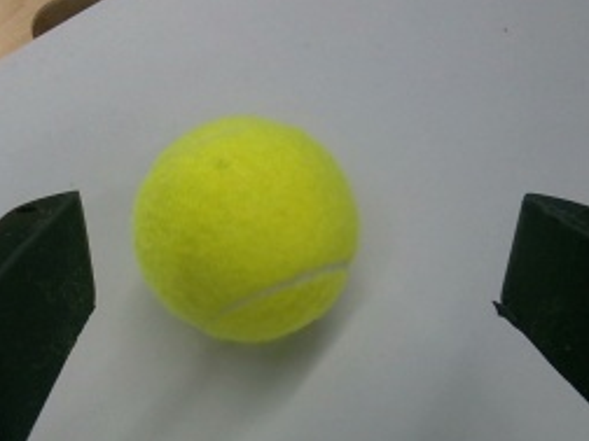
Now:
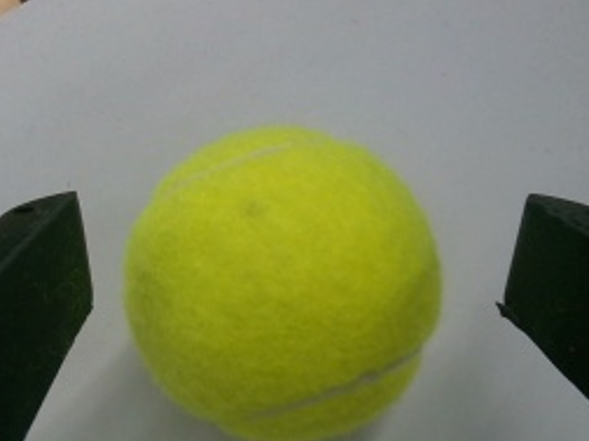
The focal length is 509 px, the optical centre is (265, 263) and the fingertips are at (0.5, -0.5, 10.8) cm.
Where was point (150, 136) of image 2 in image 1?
[145, 138]
